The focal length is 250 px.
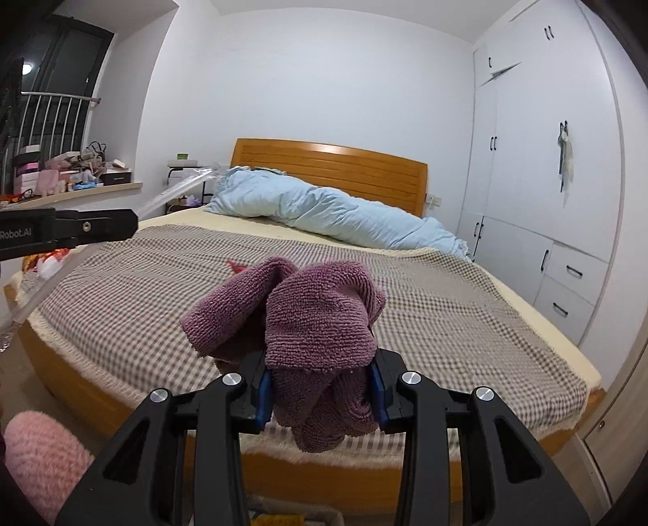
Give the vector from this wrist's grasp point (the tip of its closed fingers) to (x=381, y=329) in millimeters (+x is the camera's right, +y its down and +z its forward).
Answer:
(115, 82, 338)

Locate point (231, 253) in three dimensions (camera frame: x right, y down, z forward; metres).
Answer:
(-0.279, -0.046, 0.734)

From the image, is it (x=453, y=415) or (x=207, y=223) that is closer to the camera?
(x=453, y=415)

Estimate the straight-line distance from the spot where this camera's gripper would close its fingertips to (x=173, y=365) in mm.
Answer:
265

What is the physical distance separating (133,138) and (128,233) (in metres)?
2.08

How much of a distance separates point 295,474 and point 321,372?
11.28 inches

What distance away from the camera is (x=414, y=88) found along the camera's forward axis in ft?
5.83

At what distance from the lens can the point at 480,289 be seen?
747 millimetres

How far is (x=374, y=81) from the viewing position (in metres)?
1.79

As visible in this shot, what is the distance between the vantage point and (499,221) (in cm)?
146.6

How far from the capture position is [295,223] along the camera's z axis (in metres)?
1.23

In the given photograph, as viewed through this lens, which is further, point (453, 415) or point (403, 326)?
point (403, 326)

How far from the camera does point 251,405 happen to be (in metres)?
0.07

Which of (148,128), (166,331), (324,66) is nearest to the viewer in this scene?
(166,331)

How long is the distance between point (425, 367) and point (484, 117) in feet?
7.67

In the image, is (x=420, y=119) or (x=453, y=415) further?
(x=420, y=119)

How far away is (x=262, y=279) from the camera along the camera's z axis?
0.343 ft

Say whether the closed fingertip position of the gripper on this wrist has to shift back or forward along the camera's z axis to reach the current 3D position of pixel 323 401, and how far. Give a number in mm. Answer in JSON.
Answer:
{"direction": "back", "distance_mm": 43}

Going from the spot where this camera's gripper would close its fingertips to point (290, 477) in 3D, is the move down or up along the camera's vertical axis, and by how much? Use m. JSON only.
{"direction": "down", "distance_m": 0.247}

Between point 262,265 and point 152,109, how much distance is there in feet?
7.31

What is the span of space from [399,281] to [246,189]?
1.04 meters

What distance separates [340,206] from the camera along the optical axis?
1091 millimetres

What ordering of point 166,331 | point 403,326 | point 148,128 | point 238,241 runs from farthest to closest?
point 148,128 > point 238,241 > point 403,326 > point 166,331

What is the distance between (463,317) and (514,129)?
1652 mm

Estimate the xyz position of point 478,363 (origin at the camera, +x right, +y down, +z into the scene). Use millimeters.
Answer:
(286, 174, 368)

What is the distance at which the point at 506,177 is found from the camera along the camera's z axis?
1.36 meters

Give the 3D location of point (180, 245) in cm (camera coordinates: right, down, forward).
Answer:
(-46.7, -7.4, 72.5)
